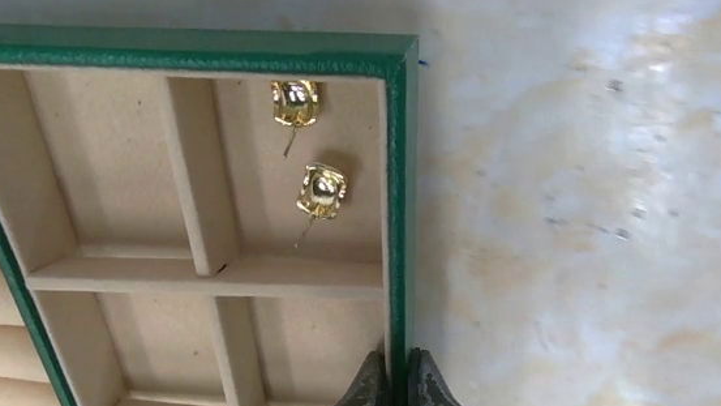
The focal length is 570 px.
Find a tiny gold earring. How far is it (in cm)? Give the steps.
Location: (296, 97)
Endpoints: (274, 119), (316, 117)
Size in the image = √((316 - 274)² + (119 - 117)²) = 42 px
Real size ≈ 1.2 cm
Distance = focal length · real size / size in the image = 570 · 1.2 / 42 = 16.3 cm
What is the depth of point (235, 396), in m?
0.18
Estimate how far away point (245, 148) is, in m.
0.16
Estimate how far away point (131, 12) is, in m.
0.16
